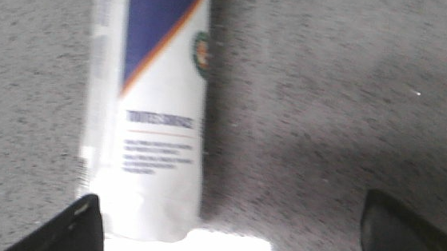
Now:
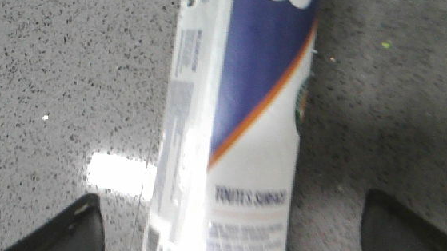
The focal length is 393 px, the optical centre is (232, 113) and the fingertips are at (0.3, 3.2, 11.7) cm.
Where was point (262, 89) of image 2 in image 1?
[160, 34]
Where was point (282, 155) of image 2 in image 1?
[184, 87]
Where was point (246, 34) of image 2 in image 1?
out of view
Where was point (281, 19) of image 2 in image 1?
out of view
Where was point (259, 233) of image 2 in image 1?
[169, 148]
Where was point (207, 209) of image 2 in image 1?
[121, 129]
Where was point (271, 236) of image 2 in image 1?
[182, 152]
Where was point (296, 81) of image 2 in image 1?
[190, 31]
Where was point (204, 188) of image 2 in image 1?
[117, 112]
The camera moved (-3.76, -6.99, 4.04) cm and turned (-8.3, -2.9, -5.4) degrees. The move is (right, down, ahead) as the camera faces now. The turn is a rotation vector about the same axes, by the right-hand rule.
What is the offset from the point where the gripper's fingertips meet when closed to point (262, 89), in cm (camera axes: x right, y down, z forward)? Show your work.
In image 1: (160, 34)
Lens distortion: small
With the camera's turn undone = (160, 34) rotated by (8.3, 2.9, 5.4) degrees = (189, -32)
Parallax in y = -32 - 89 = -121 px
Pixels from centre = -32 - 113 = -145 px
Depth = (focal length * move down - pixels from centre * move ahead) / parallax = (393 * (-6.99) - (-145) * 4.04) / (-121) = (-2747.07 - (-585.8)) / (-121) = -2161.27 / (-121) = 17.9 cm
Right of the camera = (x - centre x) * depth / focal length = (262 - 232) * 17.9 / 393 = 1.4 cm
Down from the camera = (y - centre y) * depth / focal length = (89 - 113) * 17.9 / 393 = -1.1 cm
From the fingertips = (right, down, depth) - fingertips = (1.4, -1.1, 17.9) - (0.3, 3.2, 11.7) = (1.1, -4.3, 6.2) cm
Between the fingers? no
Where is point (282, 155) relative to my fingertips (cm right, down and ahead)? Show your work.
In image 1: (184, 87)
Lens distortion: small
With the camera's turn undone = (184, 87) rotated by (8.3, 2.9, 5.4) degrees = (209, 26)
Parallax in y = 26 - 155 = -129 px
Pixels from centre = 26 - 113 = -87 px
Depth = (focal length * move down - pixels from centre * move ahead) / parallax = (393 * (-6.99) - (-87) * 4.04) / (-129) = (-2747.07 - (-351.48)) / (-129) = -2395.59 / (-129) = 18.6 cm
Right of the camera = (x - centre x) * depth / focal length = (282 - 232) * 18.6 / 393 = 2.4 cm
Down from the camera = (y - centre y) * depth / focal length = (155 - 113) * 18.6 / 393 = 2.0 cm
From the fingertips = (right, down, depth) - fingertips = (2.4, 2.0, 18.6) - (0.3, 3.2, 11.7) = (2.1, -1.2, 6.9) cm
Between the fingers? no
